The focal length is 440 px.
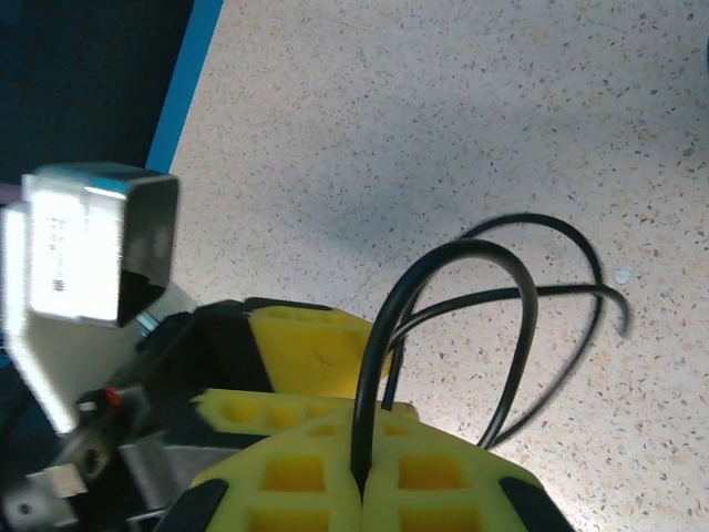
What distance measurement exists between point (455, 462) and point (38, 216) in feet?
0.383

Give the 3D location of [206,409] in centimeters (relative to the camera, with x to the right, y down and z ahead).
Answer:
(-4.0, 3.7, 11.6)

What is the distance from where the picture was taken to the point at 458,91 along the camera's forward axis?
0.300 metres

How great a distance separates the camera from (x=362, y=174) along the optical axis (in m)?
0.339

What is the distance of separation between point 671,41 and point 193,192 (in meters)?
0.418

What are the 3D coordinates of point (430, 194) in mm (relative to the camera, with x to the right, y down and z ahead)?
(52, -53, 305)

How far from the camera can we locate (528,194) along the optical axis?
0.875 ft

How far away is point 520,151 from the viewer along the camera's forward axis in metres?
0.272

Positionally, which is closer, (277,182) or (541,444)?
(541,444)

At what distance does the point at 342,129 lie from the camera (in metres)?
0.355

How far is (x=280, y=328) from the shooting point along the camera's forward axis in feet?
0.568

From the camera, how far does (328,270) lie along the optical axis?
0.350 meters

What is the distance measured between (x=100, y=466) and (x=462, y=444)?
0.100m

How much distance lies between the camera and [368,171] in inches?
13.26

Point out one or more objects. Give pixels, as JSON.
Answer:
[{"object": "black cable", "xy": [503, 293]}]

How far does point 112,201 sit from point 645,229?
24.9cm

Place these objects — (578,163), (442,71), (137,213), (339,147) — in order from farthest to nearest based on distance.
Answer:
(339,147), (442,71), (578,163), (137,213)

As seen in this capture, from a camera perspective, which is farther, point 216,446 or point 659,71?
point 659,71
